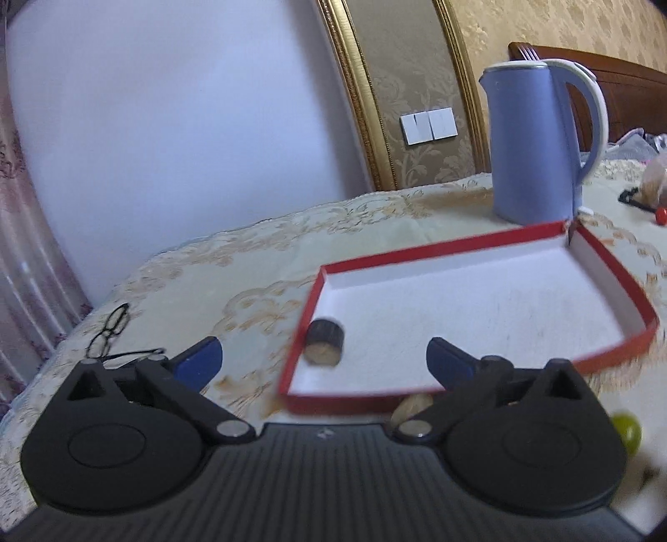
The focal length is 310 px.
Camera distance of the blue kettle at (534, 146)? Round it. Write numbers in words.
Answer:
Thirty-two centimetres.
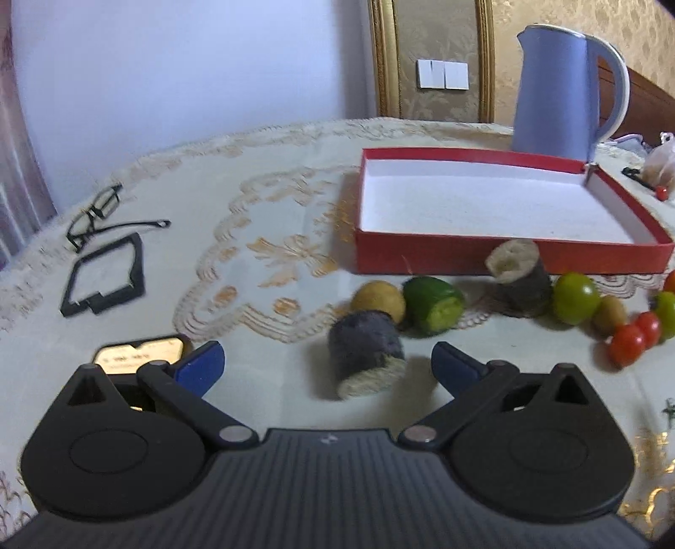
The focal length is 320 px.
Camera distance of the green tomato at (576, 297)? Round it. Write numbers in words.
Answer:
Fourteen centimetres.
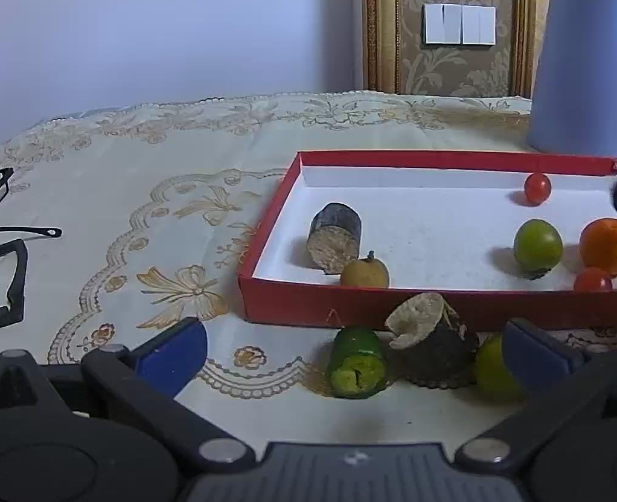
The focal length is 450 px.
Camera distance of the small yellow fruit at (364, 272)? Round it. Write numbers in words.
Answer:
Twenty-six centimetres.
